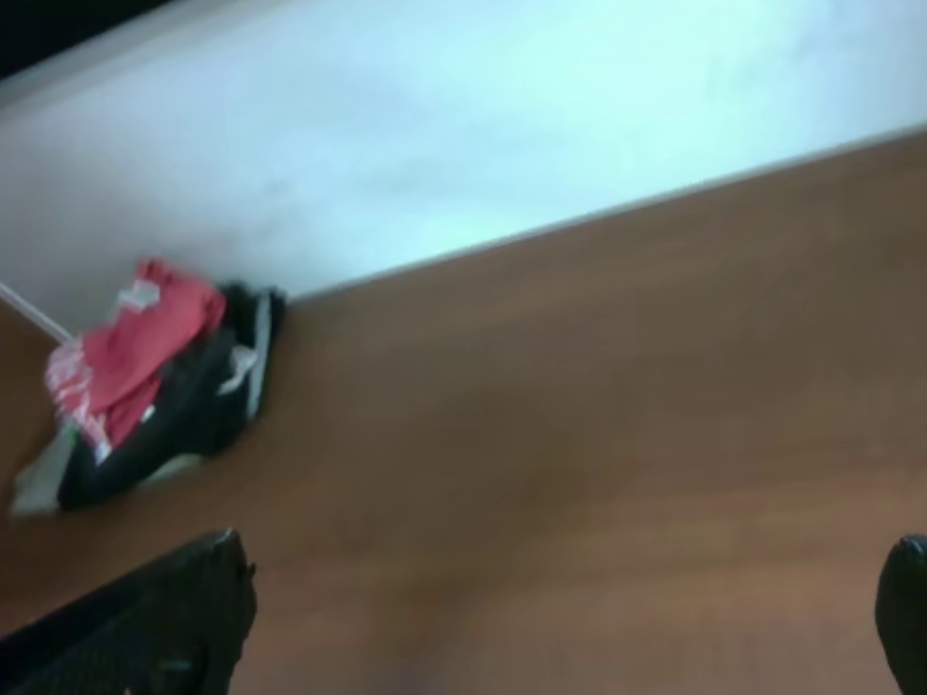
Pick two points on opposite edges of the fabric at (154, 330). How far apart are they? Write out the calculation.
Actual size: about 21.0 cm
Edge pixels: (70, 415), (203, 282)
Apparent size = sqrt((203 - 70)^2 + (415 - 282)^2) = 188 px
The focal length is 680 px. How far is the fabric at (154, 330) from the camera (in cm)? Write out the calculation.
Depth = focal length * actual size / apparent size = 680 * 21.0 / 188 = 76.0 cm
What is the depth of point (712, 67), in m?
0.71
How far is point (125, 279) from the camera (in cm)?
98.6
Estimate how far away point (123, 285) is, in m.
0.99
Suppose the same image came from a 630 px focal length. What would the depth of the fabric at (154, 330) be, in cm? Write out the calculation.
Depth = focal length * actual size / apparent size = 630 * 21.0 / 188 = 70.4 cm
